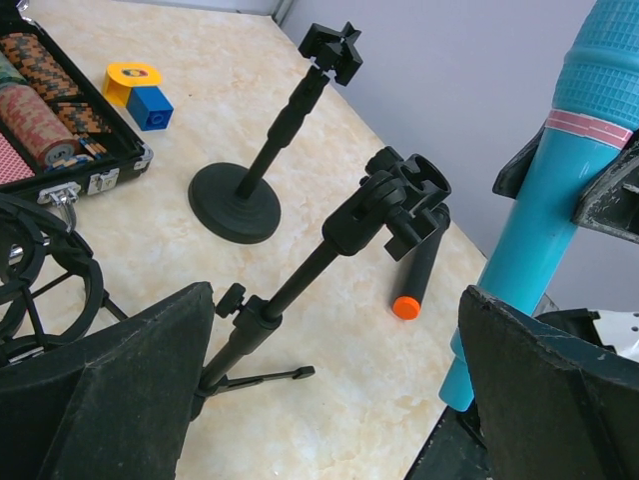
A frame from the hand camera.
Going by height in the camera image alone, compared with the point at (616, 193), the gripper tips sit lower.
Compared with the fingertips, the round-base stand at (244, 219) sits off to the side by 9.7 centimeters to the left.
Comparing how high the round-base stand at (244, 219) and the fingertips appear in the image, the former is higher.
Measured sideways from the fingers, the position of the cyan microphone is 12.3 centimeters to the right.
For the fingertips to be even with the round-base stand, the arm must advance 24.4 centimeters.
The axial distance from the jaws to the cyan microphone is 9.3 centimeters.
